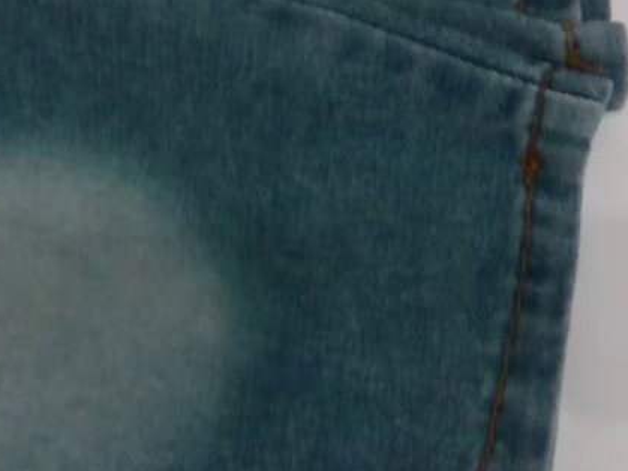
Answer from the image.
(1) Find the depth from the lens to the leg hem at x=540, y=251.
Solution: 9.2 in, roughly.
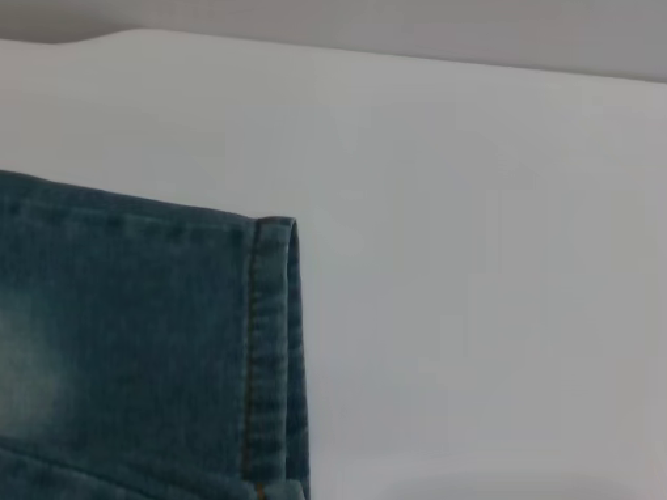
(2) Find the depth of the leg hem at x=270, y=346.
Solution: 13.0 in, roughly.
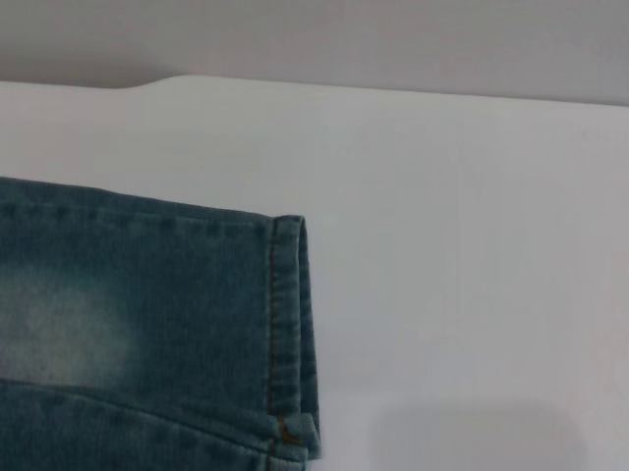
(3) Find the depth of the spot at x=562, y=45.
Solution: 17.4 in, roughly.
